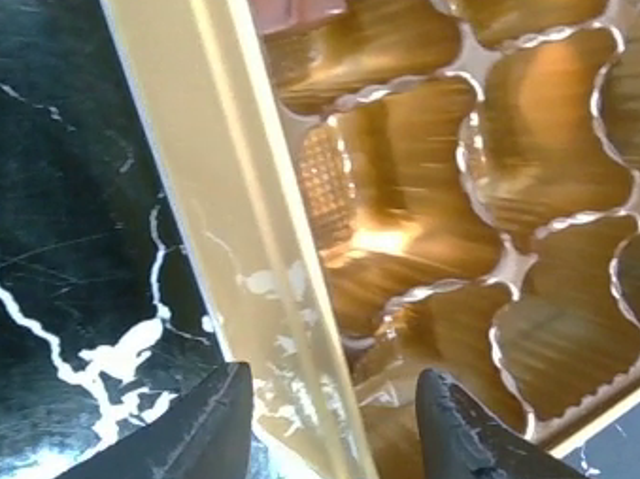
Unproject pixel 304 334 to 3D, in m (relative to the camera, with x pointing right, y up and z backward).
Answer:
(-0.003, -0.016, -0.126)

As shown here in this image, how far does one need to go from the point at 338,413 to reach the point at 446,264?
5.1 centimetres

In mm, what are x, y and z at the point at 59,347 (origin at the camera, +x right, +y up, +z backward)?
(-57, -24, -161)

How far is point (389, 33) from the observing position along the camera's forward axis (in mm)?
156

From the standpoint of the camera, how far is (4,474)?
0.157 metres

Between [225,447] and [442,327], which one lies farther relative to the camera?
[442,327]

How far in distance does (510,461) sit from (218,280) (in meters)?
0.082

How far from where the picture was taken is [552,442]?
165mm

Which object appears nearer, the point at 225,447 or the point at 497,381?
the point at 225,447

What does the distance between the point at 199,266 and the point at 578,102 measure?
3.84 inches

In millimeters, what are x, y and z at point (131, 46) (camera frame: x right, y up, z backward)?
(-38, 39, -152)

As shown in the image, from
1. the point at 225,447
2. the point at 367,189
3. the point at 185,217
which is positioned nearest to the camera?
the point at 225,447

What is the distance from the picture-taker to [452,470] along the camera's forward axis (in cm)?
10.8

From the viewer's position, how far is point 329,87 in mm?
162

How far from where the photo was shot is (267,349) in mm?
147

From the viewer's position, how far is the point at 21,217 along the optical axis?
0.508 ft

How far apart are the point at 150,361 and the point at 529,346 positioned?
0.101 meters

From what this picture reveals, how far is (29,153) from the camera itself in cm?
15.5

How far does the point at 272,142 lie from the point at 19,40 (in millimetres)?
70

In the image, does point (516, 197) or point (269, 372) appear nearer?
point (269, 372)

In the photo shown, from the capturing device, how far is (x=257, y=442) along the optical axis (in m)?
0.188

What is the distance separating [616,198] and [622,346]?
0.132 ft

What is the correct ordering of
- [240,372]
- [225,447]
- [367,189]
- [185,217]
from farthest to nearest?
[367,189] > [185,217] > [240,372] > [225,447]
